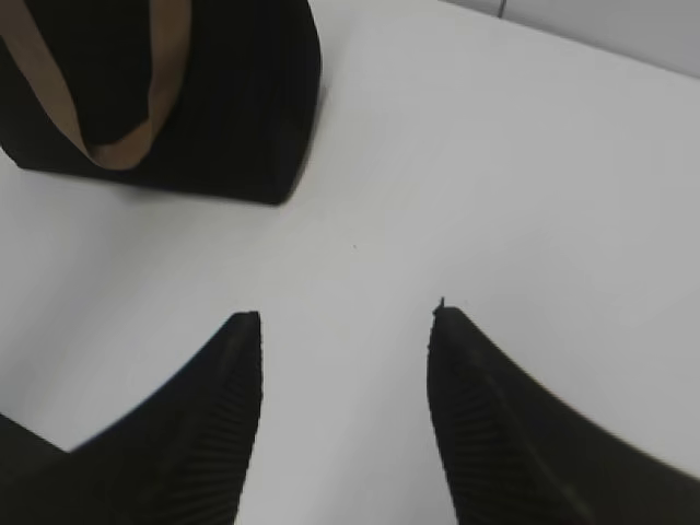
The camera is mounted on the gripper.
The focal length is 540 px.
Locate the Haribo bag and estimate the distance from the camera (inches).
Haribo bag not found.

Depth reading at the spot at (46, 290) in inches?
Approx. 16.9 in.

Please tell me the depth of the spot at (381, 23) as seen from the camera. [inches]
Approx. 23.6 in.

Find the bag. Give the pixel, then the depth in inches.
(231, 98), 15.9 in

